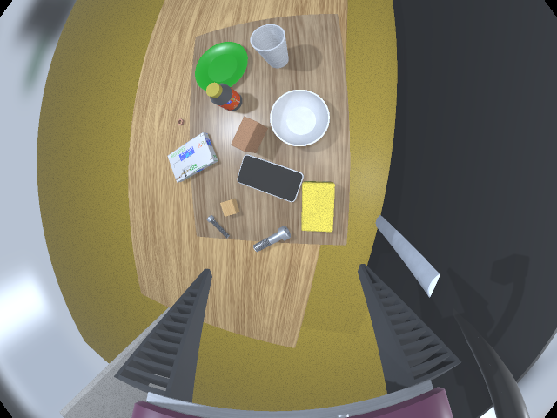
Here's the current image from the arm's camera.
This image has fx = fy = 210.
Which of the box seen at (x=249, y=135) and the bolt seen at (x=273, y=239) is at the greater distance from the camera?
The bolt
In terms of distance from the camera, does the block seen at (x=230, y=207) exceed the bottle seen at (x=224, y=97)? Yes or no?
Yes
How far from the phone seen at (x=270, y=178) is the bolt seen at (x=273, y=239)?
13.6 centimeters
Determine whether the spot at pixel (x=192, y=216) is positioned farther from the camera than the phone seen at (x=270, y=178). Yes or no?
Yes
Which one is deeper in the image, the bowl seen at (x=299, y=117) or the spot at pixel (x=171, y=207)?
The spot at pixel (x=171, y=207)
